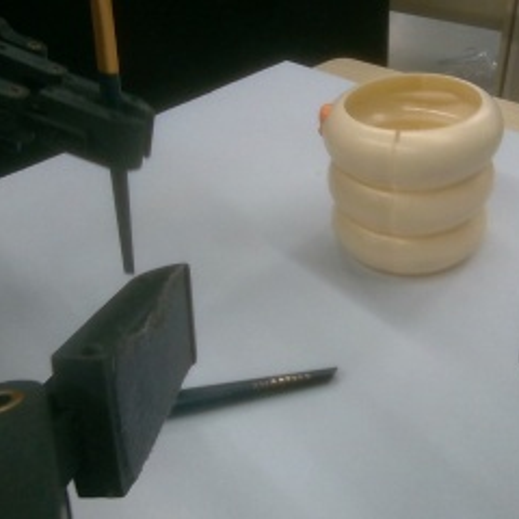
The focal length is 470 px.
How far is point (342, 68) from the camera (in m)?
0.65
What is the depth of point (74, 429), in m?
0.07
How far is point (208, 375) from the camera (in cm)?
26.3
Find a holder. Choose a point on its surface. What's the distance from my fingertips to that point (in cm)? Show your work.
Where the fingertips would meet: at (352, 286), depth ≈ 11.2 cm
Holder: at (411, 171), depth ≈ 24.5 cm
Ahead = object depth − fingertip depth = 24.5 − 11.2 = 13.3 cm
Right of the fingertips ≈ 4.2 cm
Down from the fingertips ≈ -5.2 cm
Straight-line distance = √(ahead² + right² + down²) = √(13.3² + 4.2² + (-5.2)²) = 14.9 cm
